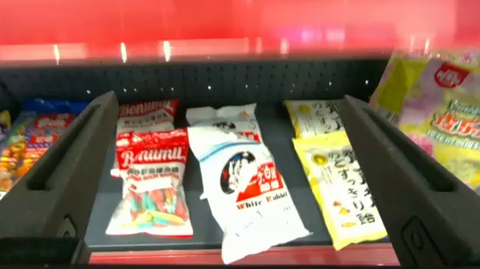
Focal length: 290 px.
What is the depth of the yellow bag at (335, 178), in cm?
41.6
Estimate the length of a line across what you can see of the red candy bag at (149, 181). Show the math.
Actual span ≈ 14.8 cm
Edges: (149, 132), (149, 233)
Apparent span = 233 − 132 = 101 px
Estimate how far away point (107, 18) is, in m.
0.109
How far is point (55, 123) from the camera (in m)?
0.463
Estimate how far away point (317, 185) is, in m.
0.416
